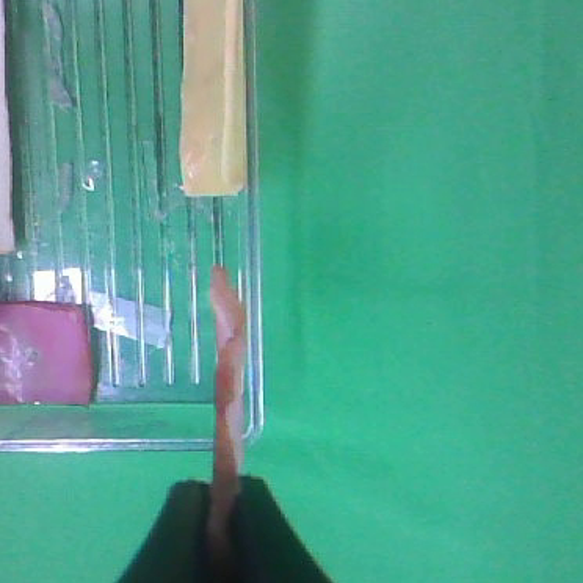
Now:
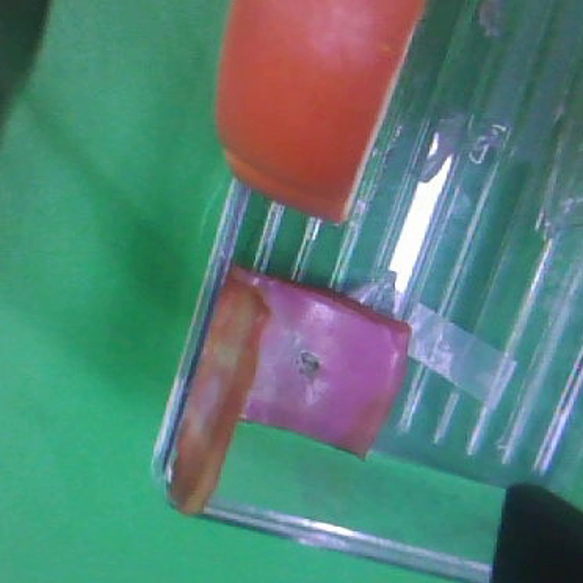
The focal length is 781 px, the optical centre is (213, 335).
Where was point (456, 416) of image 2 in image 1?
[149, 361]
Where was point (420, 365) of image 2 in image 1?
[107, 333]
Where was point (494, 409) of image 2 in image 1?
[172, 349]
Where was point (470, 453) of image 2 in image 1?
[169, 383]
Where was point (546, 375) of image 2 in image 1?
[198, 314]
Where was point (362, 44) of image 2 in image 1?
moved
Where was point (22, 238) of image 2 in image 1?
out of view
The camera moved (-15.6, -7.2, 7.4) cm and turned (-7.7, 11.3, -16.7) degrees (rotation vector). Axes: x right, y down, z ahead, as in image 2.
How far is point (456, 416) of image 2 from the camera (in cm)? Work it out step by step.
Same point in image 1: (149, 361)
Lens distortion: small
Without the rotation = (149, 361) rotated by (7.7, -11.3, 16.7) degrees = (1, 212)
Disparity in x = 1 - 456 = -455 px
Pixels from centre = 1 - 213 = -212 px
Depth = (focal length · move right - pixels from centre · move ahead) / disparity = (781 · (-15.6) - (-212) · 7.4) / (-455) = (-12183.6 - (-1568.8)) / (-455) = -10614.8 / (-455) = 23.3 cm
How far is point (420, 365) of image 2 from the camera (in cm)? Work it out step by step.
Same point in image 1: (107, 333)
Lens distortion: small
Without the rotation = (107, 333) rotated by (7.7, -11.3, 16.7) degrees = (-35, 170)
Disparity in x = -35 - 420 = -455 px
Pixels from centre = -35 - 213 = -248 px
Depth = (focal length · move right - pixels from centre · move ahead) / disparity = (781 · (-15.6) - (-248) · 7.4) / (-455) = (-12183.6 - (-1835.2)) / (-455) = -10348.4 / (-455) = 22.7 cm
